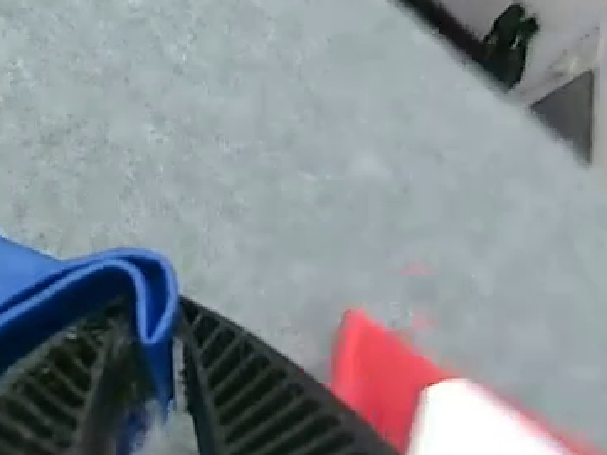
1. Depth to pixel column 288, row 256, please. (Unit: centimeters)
27.7 cm
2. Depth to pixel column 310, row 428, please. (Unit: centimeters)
10.2 cm
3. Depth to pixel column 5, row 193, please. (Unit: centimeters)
22.4 cm
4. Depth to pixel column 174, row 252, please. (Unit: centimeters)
25.0 cm
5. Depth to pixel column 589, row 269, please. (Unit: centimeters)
37.7 cm
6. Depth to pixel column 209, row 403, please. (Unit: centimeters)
10.9 cm
